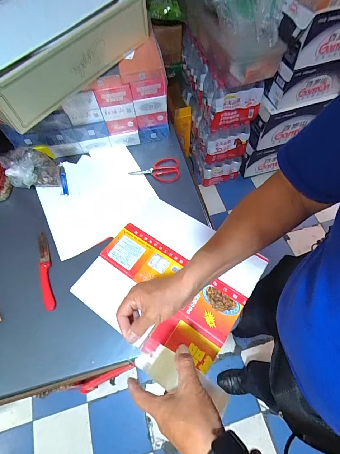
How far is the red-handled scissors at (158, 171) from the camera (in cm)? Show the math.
Edges: (129, 174), (179, 162)
Actual size across the line of sight ≈ 15.3 cm
Size in the image = √((179 − 129)² + (174 − 162)²) = 51 px
Focal length ≈ 240 px
Depth = focal length × actual size ÷ size in the image = 240 × 15.3 ÷ 51 = 72.0 cm
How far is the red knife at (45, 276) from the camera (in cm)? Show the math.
Edges: (41, 232), (50, 311)
Actual size across the line of sight ≈ 19.5 cm
Size in the image = √((50 − 41)² + (311 − 232)²) = 80 px
Depth = focal length × actual size ÷ size in the image = 240 × 19.5 ÷ 80 = 58.5 cm
